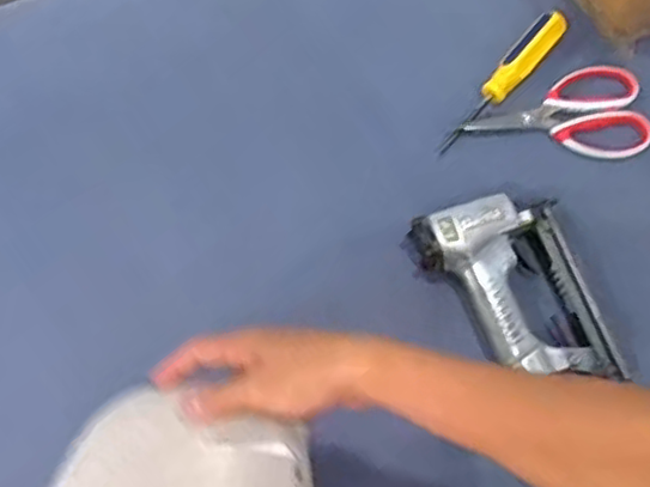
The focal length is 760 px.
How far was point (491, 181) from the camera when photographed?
756 mm

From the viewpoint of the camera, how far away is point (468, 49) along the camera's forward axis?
0.802m

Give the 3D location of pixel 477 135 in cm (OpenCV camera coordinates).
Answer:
(15.1, -10.7, 75.6)

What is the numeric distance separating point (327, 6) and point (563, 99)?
0.269 meters

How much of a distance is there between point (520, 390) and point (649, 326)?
1.078 ft

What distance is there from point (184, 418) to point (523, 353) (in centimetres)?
30.4

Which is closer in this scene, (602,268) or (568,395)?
(568,395)

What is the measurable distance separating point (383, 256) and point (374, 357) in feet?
0.924

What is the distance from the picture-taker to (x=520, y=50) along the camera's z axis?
77.1 cm

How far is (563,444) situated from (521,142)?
38.3 cm

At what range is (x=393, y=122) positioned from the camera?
31.74 inches

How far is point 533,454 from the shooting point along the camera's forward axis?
1.424ft

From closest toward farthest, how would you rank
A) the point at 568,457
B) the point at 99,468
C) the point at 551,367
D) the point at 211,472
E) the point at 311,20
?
the point at 568,457
the point at 211,472
the point at 99,468
the point at 551,367
the point at 311,20

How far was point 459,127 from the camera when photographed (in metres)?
0.757

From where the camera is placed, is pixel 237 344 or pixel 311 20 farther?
pixel 311 20

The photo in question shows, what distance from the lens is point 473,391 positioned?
17.59 inches

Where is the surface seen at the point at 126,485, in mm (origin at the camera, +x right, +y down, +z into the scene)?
(-136, 165, 517)

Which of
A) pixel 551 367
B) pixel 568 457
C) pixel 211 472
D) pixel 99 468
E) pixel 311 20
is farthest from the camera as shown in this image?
pixel 311 20

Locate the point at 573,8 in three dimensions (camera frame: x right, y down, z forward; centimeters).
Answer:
(26.0, -24.5, 79.5)

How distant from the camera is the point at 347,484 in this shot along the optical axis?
25.30 inches

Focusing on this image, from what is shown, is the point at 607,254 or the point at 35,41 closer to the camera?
the point at 607,254

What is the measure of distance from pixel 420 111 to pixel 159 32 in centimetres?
33.0

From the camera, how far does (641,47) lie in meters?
0.766
